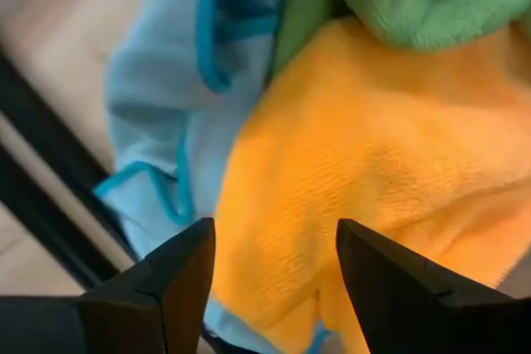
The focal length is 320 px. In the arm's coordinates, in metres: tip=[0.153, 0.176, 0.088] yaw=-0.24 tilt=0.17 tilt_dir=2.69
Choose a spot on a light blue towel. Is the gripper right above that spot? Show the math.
Light blue towel: at (191, 60)
Going straight down, the gripper lands at: (284, 213)
Gap right in the image ~ -0.038 m
Gap up in the image ~ 0.058 m
Image right, in the arm's axes = (cos(yaw), sin(yaw)) = (cos(-0.24), sin(-0.24)) = (0.971, -0.238)
Image up, in the arm's axes = (-sin(yaw), cos(yaw)) = (0.238, 0.971)
Move = gap right * image right + gap up * image up = -0.038 * (0.971, -0.238) + 0.058 * (0.238, 0.971) = (-0.023, 0.065) m
Goal = tip + move = (0.153, 0.176) + (-0.023, 0.065) = (0.130, 0.241) m
Length of the move = sqrt((-0.023)**2 + 0.065**2) = 0.069 m
Lined up (within 0.02 m)? 0.069 >= 0.02, so no
